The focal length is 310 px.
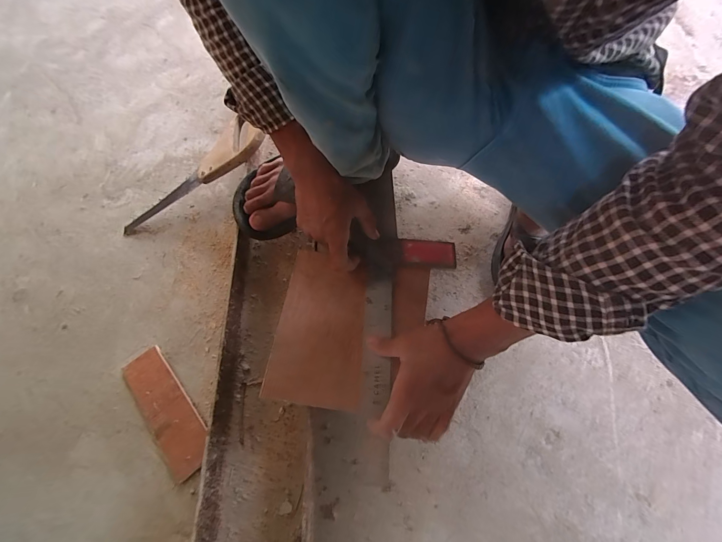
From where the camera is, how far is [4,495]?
42.5 centimetres

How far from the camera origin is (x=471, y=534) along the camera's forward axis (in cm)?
40.8

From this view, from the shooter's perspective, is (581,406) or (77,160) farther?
(77,160)

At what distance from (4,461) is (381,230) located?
0.621m

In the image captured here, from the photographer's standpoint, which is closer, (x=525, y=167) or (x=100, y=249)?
(x=525, y=167)

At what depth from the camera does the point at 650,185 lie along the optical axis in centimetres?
20.8

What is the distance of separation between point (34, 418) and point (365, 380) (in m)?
0.495

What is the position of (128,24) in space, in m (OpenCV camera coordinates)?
(-0.602, -0.638, 0.813)

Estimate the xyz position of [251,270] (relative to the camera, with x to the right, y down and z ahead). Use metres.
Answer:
(-0.175, -0.001, 0.500)

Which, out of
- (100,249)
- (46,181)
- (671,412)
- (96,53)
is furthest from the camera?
(96,53)

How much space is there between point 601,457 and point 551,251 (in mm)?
380

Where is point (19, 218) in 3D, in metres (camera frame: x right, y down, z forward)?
(-0.636, -0.097, 0.585)

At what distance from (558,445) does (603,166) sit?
39.0 cm

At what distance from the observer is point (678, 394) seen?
18.51 inches

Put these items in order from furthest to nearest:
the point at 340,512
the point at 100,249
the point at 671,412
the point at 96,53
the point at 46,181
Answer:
1. the point at 96,53
2. the point at 46,181
3. the point at 100,249
4. the point at 671,412
5. the point at 340,512

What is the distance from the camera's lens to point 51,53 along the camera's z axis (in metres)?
0.754

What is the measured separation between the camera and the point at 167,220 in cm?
58.2

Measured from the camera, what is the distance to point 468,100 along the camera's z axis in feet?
0.947

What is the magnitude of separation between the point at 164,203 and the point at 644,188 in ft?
2.108

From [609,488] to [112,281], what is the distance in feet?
2.682

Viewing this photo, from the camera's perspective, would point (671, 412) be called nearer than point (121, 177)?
Yes

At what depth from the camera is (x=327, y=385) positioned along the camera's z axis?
1.251 feet

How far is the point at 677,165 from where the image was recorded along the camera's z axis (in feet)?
0.643
